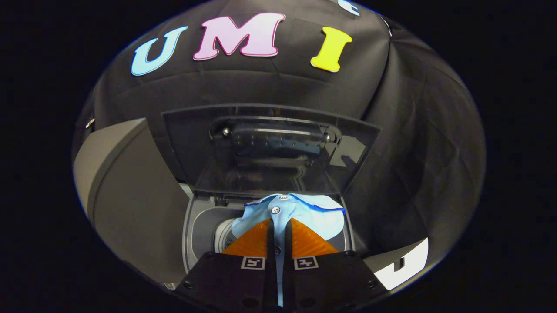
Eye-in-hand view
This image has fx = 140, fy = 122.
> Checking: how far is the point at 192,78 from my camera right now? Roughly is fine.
around 0.41 metres
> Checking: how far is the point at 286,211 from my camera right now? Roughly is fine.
around 0.14 metres
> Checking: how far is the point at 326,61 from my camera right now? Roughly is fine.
around 0.46 metres
